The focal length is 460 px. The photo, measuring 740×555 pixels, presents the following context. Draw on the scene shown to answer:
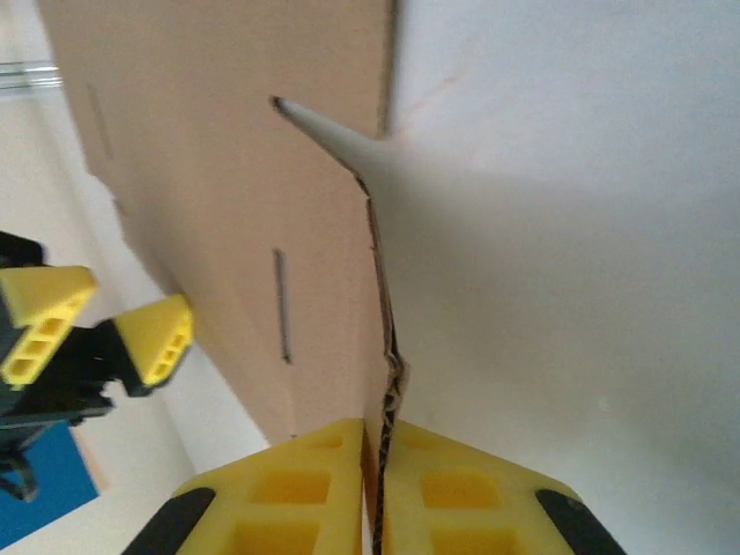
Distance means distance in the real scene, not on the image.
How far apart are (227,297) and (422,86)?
0.589 ft

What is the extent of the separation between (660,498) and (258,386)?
0.21 metres

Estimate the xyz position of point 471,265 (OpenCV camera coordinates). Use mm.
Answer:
(21, -3, 94)

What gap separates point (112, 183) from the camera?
15.76 inches

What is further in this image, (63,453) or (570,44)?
(63,453)

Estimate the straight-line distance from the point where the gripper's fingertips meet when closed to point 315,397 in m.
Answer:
0.10

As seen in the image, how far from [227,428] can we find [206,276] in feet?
0.57

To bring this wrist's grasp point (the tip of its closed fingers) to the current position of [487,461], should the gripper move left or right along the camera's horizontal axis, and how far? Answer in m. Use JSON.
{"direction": "right", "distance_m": 0.018}

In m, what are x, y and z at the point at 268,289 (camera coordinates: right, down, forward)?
(-0.040, 0.005, 0.186)

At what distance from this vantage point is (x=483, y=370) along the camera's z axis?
10.2cm

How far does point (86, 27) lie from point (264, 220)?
232 millimetres

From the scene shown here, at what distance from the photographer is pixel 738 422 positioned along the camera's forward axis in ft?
0.21

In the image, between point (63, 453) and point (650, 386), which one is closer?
point (650, 386)

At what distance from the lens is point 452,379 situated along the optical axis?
0.11m

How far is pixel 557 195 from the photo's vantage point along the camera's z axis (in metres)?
0.07

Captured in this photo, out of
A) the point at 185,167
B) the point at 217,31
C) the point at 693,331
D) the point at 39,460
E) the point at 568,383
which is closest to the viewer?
the point at 693,331

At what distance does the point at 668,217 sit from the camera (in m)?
0.06

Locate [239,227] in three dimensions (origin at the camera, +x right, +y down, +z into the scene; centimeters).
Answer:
(-5.3, -2.1, 18.8)

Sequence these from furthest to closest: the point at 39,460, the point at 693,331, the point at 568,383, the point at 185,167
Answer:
the point at 39,460 > the point at 185,167 > the point at 568,383 > the point at 693,331

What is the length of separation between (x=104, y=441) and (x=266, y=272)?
0.66 meters

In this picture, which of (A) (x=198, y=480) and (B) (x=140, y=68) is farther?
(B) (x=140, y=68)

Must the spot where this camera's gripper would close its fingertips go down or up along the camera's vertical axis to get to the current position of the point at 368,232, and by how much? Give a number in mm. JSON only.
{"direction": "up", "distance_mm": 45}

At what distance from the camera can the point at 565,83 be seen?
0.220 feet

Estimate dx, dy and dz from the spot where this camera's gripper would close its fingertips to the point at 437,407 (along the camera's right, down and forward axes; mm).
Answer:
(17, 1, 27)

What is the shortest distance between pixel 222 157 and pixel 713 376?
0.17 m

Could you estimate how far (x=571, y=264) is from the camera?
76 millimetres

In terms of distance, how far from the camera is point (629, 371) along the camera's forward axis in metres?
0.07
